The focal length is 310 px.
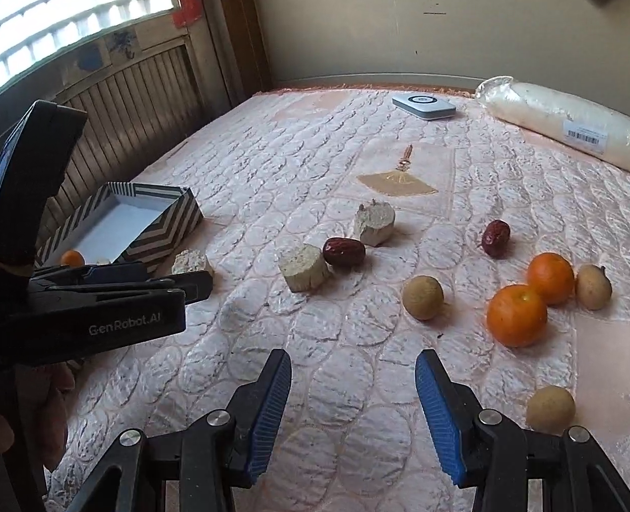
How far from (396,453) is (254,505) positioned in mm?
73

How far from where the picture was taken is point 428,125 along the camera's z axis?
0.360 m

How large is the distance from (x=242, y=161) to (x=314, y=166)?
0.353 ft

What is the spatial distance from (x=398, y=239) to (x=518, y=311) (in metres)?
0.106

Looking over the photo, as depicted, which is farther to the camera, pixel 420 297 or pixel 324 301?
pixel 324 301

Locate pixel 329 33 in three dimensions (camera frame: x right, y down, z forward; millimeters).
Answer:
(19, -574, 648)

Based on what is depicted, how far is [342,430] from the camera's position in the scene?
0.431ft

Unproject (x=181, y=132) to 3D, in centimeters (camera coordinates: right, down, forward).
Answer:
(-32.2, -29.5, 65.3)

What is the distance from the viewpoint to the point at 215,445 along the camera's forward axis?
6.5 cm

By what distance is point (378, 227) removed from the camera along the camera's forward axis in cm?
20.8

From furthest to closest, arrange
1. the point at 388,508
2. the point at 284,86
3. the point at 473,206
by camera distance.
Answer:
the point at 284,86
the point at 473,206
the point at 388,508

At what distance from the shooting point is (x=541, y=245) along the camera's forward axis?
0.183 metres

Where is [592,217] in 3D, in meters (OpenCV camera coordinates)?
(0.243, -0.041, 0.192)

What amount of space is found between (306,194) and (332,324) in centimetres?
14.5

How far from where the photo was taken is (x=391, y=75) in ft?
2.172

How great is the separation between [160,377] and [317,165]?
0.824 feet

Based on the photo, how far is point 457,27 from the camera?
1.660 feet

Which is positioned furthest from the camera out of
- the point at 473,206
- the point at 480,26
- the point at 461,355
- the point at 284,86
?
the point at 284,86

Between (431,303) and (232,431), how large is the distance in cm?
12.1

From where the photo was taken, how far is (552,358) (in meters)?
0.126

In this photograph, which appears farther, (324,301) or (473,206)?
(473,206)

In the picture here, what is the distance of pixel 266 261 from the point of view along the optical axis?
0.746ft

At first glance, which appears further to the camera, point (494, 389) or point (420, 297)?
point (420, 297)
